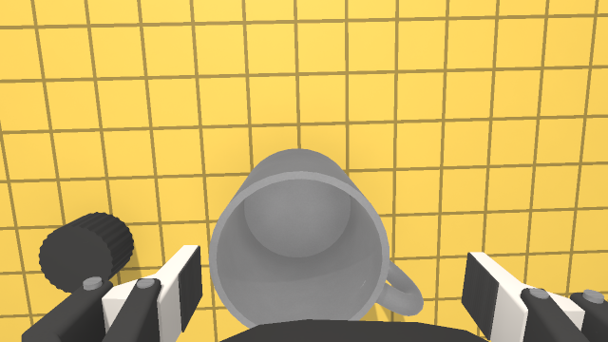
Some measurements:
From the camera, how far is the mug at <304, 247>?
About 22.7 centimetres from the camera.
Work out how far the point at <55, 167> is from the camera's viewpoint.
It's about 21.8 centimetres away.
Could you estimate how far the cap at <85, 251> is from the camera?
Close to 19.9 centimetres.
How far off is the cap at <85, 251> from the mug at <304, 247>?
I'd say 12.4 centimetres.
What is the direct line distance between the point at <357, 276> and the point at <480, 16>?
It comes to 16.6 centimetres.
Estimate the real-world distance between the point at <164, 20> and the point at <498, 101>.
That's roughly 20.4 centimetres.
